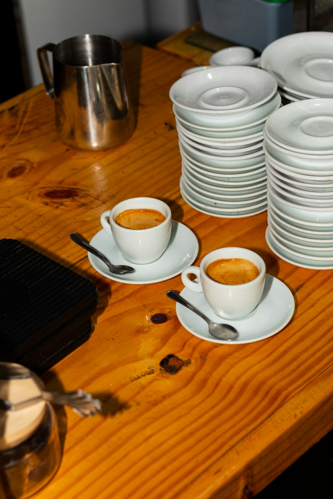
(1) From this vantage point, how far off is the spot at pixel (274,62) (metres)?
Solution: 1.073 m
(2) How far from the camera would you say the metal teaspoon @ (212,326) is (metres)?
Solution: 0.843 m
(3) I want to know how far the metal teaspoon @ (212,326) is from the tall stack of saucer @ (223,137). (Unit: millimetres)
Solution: 221 mm
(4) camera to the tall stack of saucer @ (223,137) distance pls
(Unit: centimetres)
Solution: 94.1 cm
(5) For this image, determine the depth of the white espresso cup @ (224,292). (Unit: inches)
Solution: 32.2 in
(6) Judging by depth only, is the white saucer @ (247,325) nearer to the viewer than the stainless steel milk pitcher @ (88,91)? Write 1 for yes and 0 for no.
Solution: 1
